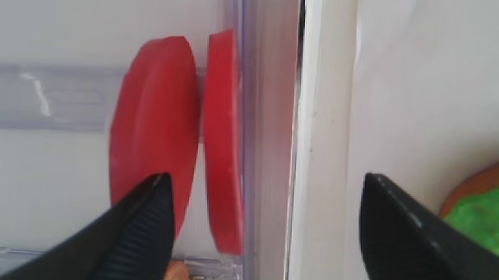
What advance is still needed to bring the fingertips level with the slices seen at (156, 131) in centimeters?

1.2 centimeters

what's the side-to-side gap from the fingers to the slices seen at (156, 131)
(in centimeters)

left 3.5 centimeters

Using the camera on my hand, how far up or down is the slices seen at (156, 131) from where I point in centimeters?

up 1.3 centimeters

